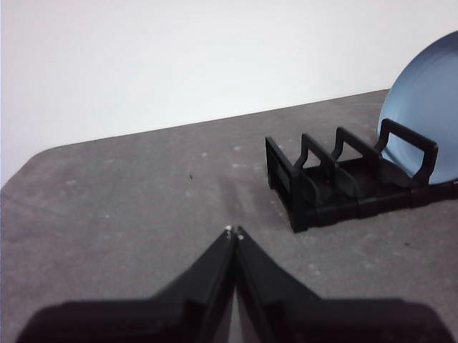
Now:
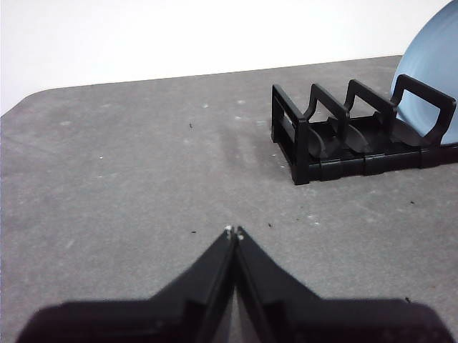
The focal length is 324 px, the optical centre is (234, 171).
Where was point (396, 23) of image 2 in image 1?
[378, 61]
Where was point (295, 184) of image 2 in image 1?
[294, 231]
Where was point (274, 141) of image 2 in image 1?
[271, 187]
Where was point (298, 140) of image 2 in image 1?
[293, 192]
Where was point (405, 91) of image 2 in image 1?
[390, 134]
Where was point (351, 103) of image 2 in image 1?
[340, 150]
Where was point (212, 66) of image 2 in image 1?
[208, 113]
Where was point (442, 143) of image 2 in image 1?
[430, 183]
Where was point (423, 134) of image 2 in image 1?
[411, 174]
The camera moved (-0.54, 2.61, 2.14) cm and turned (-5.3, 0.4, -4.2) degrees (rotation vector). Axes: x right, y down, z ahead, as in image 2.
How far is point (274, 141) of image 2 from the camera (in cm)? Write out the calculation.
Match in image 1: (271, 187)
Lens distortion: small
Without the rotation = (271, 187) rotated by (5.3, -0.4, 4.2) degrees = (269, 160)
Disparity in y = 160 - 141 = 19 px
Pixels from centre = 160 - 171 = -11 px
Depth = (focal length × move down - pixels from centre × move ahead) / disparity = (324 × 2.61 - (-11) × 2.14) / 19 = (845.64 - (-23.54)) / 19 = 869.18 / 19 = 45.7 cm
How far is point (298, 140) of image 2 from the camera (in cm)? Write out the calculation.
Match in image 1: (293, 192)
Lens distortion: small
Without the rotation = (293, 192) rotated by (5.3, -0.4, 4.2) degrees = (290, 166)
Disparity in y = 166 - 140 = 26 px
Pixels from centre = 166 - 171 = -5 px
Depth = (focal length × move down - pixels from centre × move ahead) / disparity = (324 × 2.61 - (-5) × 2.14) / 26 = (845.64 - (-10.7)) / 26 = 856.34 / 26 = 32.9 cm
